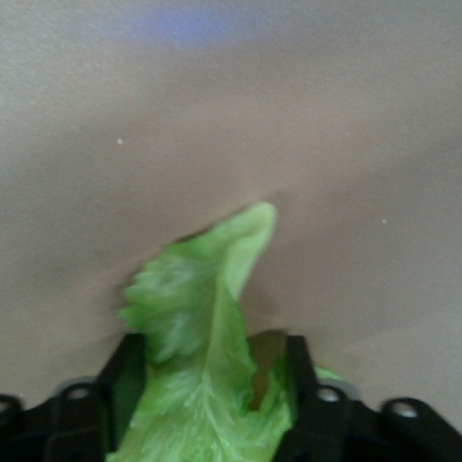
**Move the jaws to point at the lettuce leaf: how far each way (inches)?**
left: 0.3 and down: 0.4

